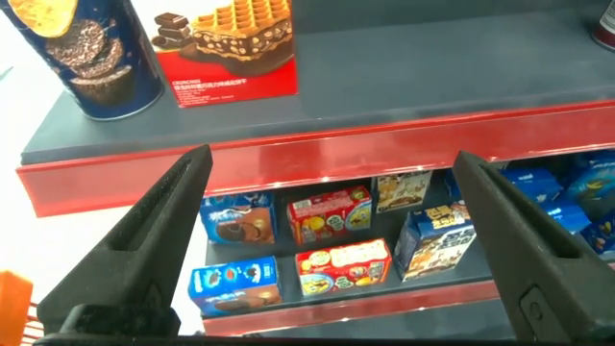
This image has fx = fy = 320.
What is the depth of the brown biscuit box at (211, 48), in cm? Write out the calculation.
Real size: about 8.8 cm
Endpoints: (156, 53), (293, 43)
Apparent size = sqrt((293 - 156)^2 + (53 - 43)^2) = 137 px
Distance = focal length * real size / apparent size = 320 * 8.8 / 137 = 20.6 cm
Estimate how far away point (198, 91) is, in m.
0.223
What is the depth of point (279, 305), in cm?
48.3
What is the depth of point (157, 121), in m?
0.223
